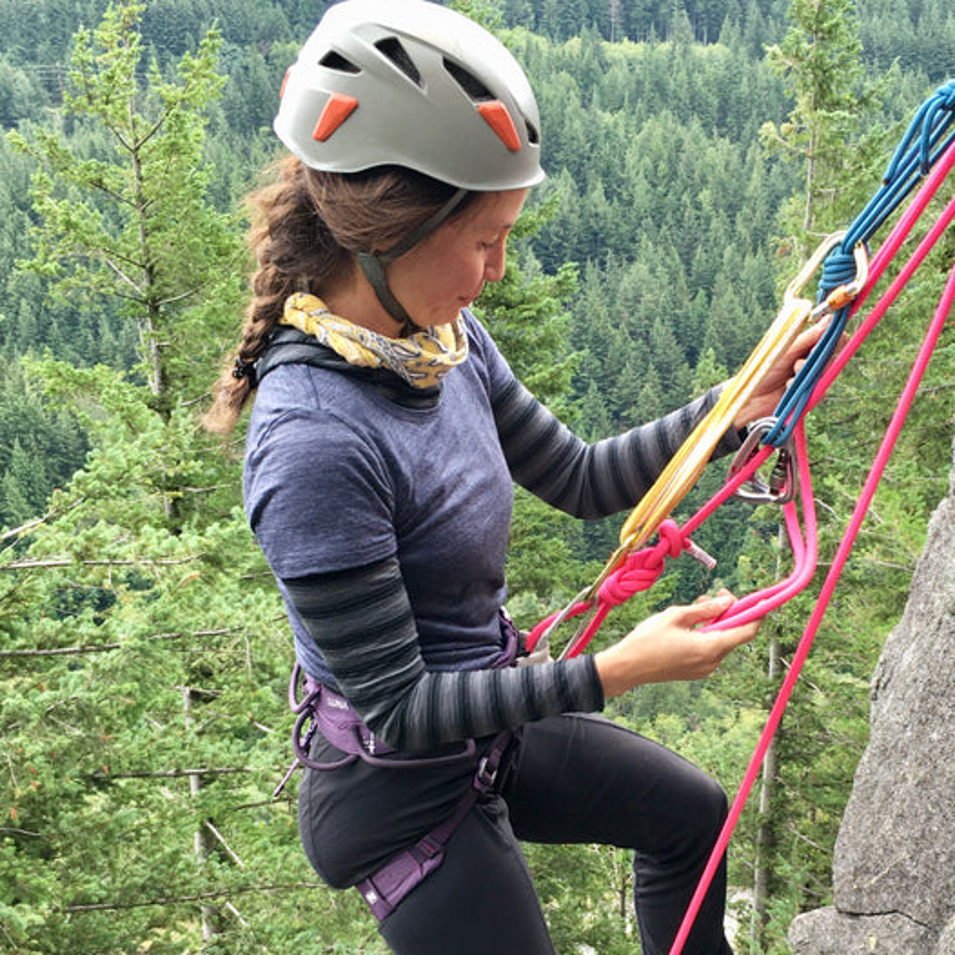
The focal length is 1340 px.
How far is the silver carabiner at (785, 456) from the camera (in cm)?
305.5
